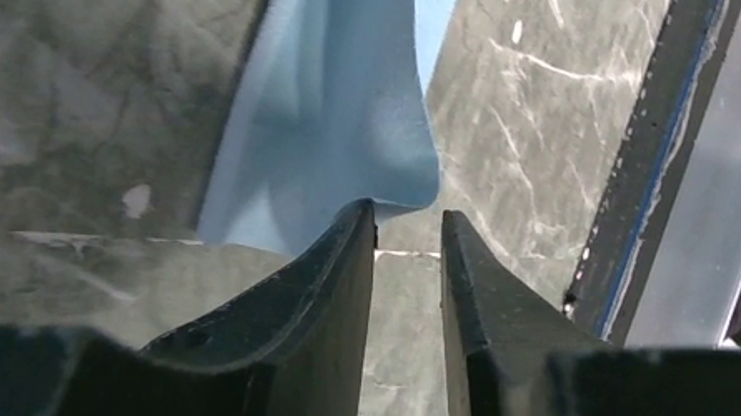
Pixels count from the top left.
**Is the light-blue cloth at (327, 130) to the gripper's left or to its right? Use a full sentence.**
To bring the tool in line with the light-blue cloth, nudge it left.

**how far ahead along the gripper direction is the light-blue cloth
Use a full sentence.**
Depth-wise, along the approach, the light-blue cloth lies in front of the fingers by 2.5 cm.

